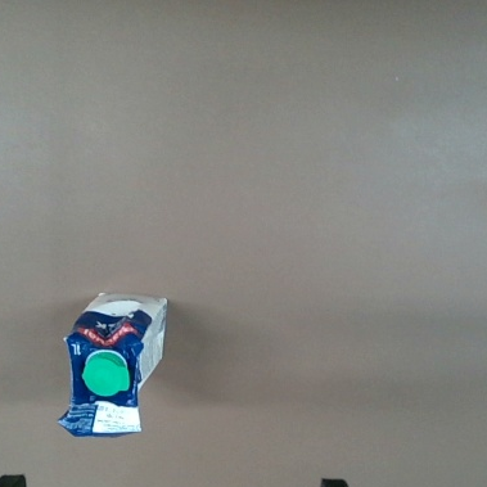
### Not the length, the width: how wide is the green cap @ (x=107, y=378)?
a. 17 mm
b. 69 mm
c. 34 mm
c.

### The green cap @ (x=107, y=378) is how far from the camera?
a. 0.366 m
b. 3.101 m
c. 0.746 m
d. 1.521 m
a.

